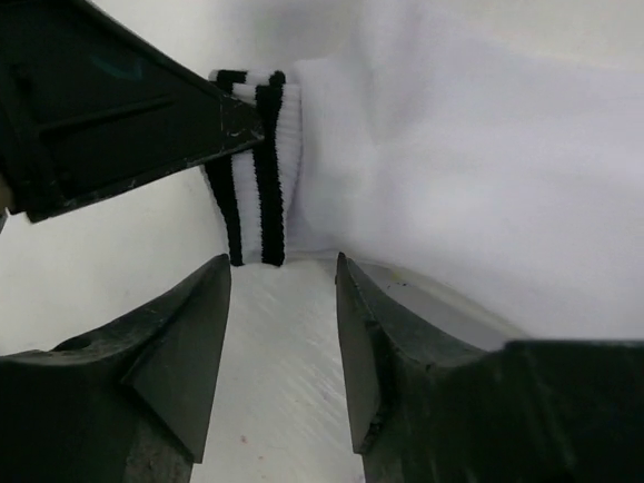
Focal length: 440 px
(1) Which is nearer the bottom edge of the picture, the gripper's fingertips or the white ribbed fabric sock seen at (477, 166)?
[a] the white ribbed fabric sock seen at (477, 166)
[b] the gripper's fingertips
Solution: b
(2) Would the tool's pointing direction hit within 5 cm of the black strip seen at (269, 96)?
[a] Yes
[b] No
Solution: a
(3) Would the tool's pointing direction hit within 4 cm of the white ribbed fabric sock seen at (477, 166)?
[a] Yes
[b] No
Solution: b
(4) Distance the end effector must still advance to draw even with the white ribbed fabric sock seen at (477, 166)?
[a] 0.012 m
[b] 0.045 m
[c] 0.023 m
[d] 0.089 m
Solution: c
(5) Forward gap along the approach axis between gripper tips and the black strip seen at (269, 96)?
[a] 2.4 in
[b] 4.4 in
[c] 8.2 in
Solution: a
